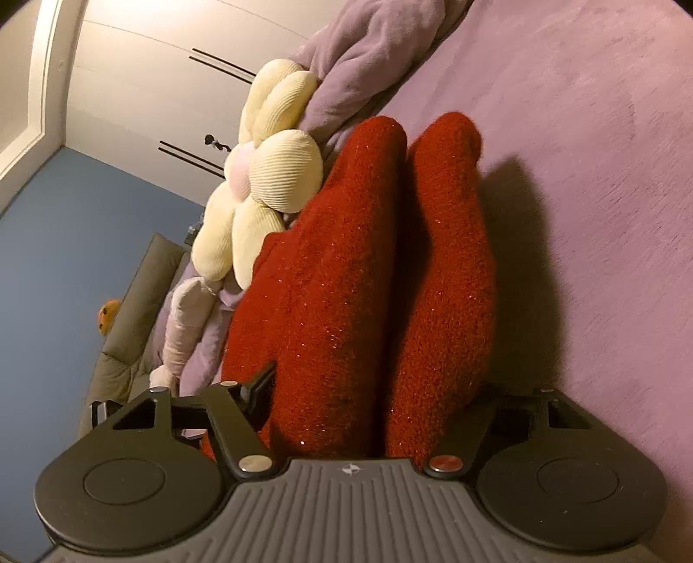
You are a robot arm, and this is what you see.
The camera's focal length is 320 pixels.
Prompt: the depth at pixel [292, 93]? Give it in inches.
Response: 19.1 in

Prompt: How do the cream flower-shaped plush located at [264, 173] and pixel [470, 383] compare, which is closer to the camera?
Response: pixel [470, 383]

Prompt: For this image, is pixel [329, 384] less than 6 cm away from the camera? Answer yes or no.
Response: no

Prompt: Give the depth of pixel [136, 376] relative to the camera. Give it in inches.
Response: 57.1 in

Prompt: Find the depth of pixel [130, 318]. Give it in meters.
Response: 1.528 m

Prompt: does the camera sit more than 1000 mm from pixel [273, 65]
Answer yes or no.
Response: no

